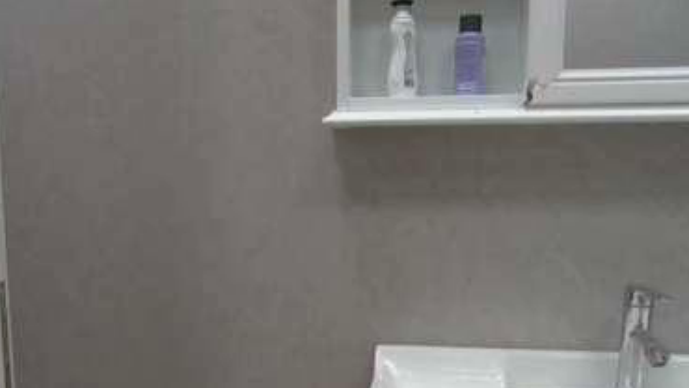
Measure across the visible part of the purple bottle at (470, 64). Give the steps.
Physical size ≈ 11.5 cm
Edges: (470, 13), (470, 94)
Apparent size = 94 - 13 = 81 px
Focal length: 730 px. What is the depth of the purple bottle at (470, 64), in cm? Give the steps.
Depth = focal length · physical size / apparent size = 730 · 11.5 / 81 = 103.6 cm
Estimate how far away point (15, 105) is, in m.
1.256
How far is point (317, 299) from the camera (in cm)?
122.5
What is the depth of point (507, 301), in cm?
117.0
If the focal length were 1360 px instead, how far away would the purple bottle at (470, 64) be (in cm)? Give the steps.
Depth = focal length · physical size / apparent size = 1360 · 11.5 / 81 = 193.1 cm
